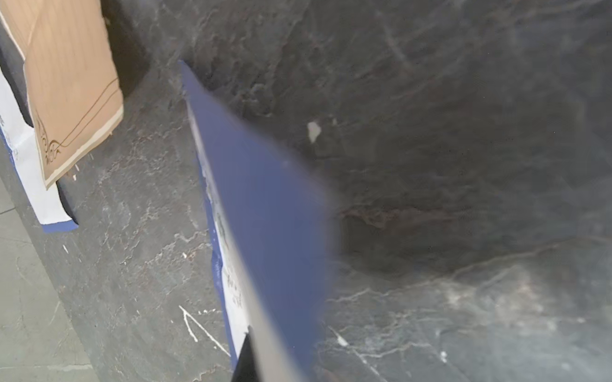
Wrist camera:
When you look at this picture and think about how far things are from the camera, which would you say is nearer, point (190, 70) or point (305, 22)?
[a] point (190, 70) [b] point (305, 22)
b
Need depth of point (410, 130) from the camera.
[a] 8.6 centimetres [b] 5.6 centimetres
a
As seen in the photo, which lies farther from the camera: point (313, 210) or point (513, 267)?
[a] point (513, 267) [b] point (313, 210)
b
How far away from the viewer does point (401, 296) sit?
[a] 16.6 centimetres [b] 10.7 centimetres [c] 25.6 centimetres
b
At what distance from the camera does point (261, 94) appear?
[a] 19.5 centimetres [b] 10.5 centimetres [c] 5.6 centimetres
b
